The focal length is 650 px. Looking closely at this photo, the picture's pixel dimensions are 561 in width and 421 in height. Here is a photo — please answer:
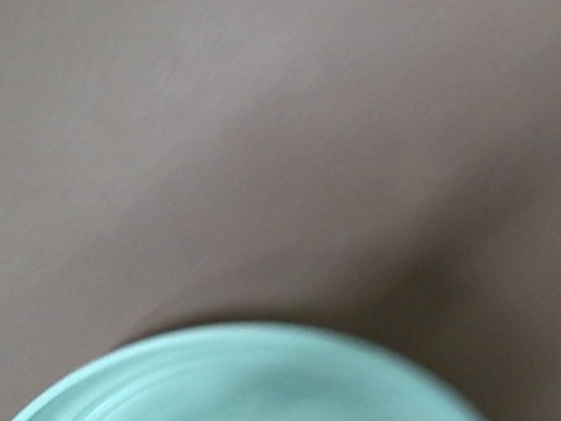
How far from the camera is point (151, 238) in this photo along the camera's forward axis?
217 mm

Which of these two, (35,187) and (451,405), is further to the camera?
(35,187)

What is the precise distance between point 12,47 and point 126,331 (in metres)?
0.09

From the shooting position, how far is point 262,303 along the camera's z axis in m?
0.22

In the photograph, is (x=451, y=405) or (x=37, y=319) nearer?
(x=451, y=405)

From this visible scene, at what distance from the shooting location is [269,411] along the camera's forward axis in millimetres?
213

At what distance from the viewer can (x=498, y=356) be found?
0.716 feet

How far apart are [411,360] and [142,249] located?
0.10 meters

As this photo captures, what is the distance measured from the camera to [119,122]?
0.21m

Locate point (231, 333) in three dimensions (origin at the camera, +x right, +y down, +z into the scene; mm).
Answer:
(-14, 36, 191)

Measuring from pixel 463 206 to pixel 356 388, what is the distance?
0.07 m

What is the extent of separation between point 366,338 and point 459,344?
0.109 ft

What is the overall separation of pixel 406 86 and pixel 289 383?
0.339 feet

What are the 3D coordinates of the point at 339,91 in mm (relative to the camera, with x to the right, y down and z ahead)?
(19, -38, 210)

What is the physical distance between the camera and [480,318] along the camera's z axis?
0.22m

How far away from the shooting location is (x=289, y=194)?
8.42 inches

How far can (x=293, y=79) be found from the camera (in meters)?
0.21

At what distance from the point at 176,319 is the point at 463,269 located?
98 millimetres

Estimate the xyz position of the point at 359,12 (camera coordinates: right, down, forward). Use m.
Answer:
(0.025, -0.061, 0.207)

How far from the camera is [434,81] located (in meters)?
0.21
